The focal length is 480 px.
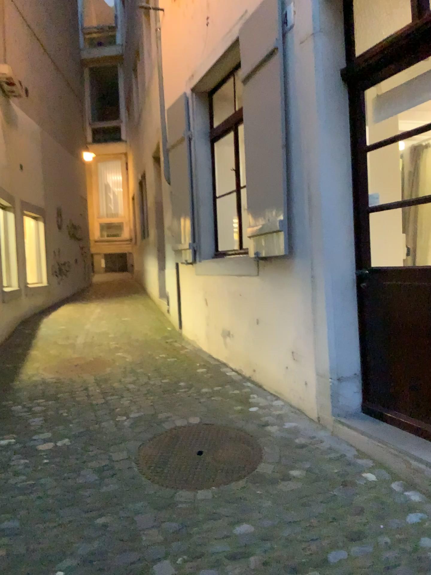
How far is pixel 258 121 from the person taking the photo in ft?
11.5

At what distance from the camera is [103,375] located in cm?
425

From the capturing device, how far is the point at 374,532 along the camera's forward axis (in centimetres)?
205

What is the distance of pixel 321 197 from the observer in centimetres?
293

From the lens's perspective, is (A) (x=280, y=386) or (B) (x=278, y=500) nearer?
(B) (x=278, y=500)

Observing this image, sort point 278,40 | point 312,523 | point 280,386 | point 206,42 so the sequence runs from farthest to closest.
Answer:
point 206,42
point 280,386
point 278,40
point 312,523

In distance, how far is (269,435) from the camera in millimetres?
2957

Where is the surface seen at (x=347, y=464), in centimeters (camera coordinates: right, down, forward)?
(72, 99, 257)

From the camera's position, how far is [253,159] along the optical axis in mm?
3613

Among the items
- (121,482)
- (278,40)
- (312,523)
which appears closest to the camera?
(312,523)

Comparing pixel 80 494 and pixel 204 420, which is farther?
pixel 204 420

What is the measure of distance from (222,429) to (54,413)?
1.25m

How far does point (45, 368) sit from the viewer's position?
14.9ft

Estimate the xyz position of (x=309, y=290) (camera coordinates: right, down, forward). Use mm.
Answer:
(601, 54, 3016)

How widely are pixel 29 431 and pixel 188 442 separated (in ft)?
3.56

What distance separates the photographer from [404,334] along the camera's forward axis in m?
2.69

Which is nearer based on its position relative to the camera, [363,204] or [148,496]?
[148,496]

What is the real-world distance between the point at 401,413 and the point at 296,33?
94.2 inches

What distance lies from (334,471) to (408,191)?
196 cm

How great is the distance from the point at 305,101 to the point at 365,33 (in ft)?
3.07

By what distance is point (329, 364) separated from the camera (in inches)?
119

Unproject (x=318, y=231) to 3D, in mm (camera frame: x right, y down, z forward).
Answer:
(645, -308, 2955)

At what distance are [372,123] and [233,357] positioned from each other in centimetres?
227
